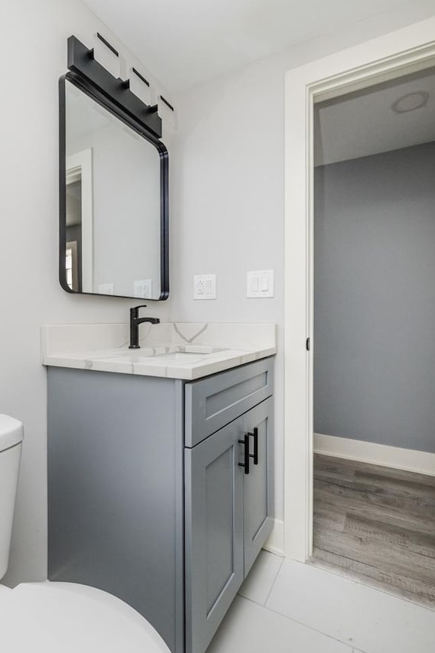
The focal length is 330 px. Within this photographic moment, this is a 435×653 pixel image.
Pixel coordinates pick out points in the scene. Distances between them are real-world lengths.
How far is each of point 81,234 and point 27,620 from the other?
3.75 feet

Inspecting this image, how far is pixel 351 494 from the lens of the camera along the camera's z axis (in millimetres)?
1985

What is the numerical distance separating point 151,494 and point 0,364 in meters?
0.61

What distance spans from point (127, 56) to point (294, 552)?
2321 mm

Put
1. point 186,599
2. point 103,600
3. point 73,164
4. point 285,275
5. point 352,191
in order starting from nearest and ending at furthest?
1. point 103,600
2. point 186,599
3. point 73,164
4. point 285,275
5. point 352,191

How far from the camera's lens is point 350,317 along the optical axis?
257 centimetres

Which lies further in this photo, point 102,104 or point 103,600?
point 102,104

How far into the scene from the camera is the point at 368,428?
249cm

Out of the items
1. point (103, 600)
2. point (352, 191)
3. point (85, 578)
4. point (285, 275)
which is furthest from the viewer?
point (352, 191)

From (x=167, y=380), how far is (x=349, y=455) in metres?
2.19

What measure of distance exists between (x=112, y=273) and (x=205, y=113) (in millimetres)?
972

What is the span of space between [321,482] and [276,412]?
0.99 meters

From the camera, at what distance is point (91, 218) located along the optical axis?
132cm

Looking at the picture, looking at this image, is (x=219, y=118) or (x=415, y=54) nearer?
(x=415, y=54)

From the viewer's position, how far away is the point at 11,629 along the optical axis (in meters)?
0.60

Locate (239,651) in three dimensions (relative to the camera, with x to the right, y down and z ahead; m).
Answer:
(0.07, 1.02, 0.99)

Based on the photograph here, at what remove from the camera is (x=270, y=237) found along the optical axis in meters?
1.53

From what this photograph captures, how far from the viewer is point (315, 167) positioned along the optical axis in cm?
274

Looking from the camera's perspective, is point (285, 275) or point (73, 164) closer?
point (73, 164)

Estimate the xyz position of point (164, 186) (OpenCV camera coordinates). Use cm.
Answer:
(-27, -71, 173)

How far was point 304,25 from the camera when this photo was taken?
4.72ft

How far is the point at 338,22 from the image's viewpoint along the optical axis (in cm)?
142

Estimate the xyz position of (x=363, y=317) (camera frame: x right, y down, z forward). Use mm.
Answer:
(1090, -58, 2531)
